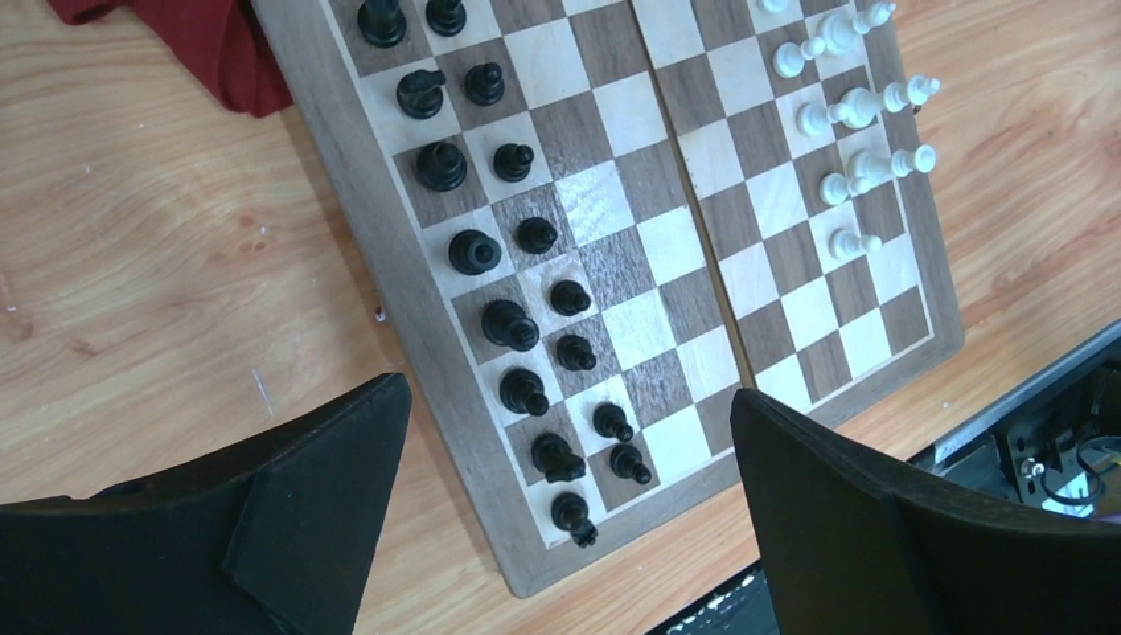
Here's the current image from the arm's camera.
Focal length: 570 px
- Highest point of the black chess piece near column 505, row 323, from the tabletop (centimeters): 6.9
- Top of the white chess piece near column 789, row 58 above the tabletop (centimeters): 4.7
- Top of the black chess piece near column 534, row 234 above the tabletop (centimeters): 4.8
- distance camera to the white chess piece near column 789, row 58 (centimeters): 26.7
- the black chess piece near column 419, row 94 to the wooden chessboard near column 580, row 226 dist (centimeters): 8.6
